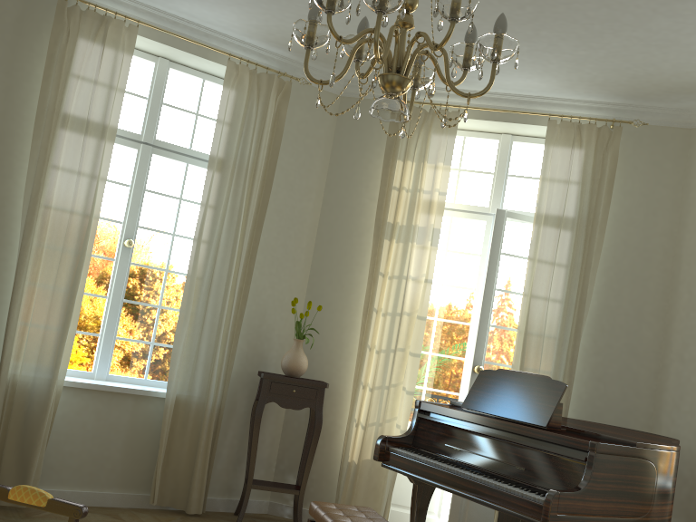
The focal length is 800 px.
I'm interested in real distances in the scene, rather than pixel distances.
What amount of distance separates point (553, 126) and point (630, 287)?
1365mm

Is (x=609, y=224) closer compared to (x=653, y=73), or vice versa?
(x=653, y=73)

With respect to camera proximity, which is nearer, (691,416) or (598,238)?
(691,416)

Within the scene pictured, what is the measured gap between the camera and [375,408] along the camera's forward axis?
6.17m

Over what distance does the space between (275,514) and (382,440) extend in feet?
6.28

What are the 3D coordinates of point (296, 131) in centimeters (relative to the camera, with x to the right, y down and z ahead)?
(-42, -106, 660)

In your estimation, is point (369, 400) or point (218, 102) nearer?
point (369, 400)

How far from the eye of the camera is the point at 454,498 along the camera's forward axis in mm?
6093

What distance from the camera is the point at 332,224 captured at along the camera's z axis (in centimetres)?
667

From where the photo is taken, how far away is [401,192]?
252 inches

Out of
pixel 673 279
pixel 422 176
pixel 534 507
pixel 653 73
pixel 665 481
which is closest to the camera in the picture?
pixel 534 507

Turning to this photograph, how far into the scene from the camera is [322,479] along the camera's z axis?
637 cm

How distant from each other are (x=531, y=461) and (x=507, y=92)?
325 cm

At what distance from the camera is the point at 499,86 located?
6.24 meters

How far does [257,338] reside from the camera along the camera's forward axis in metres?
6.41

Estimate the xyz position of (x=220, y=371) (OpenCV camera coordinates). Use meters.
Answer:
(-0.95, 0.83, 6.03)

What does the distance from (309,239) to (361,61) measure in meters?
3.89

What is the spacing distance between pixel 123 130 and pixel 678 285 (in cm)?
433

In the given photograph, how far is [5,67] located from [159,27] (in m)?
1.08

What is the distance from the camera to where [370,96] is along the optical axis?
673 cm

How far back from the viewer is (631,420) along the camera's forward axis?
19.3ft

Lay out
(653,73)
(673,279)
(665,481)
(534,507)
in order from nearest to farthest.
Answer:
(534,507) → (665,481) → (653,73) → (673,279)

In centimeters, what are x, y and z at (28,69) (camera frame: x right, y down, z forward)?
(-218, -131, 556)
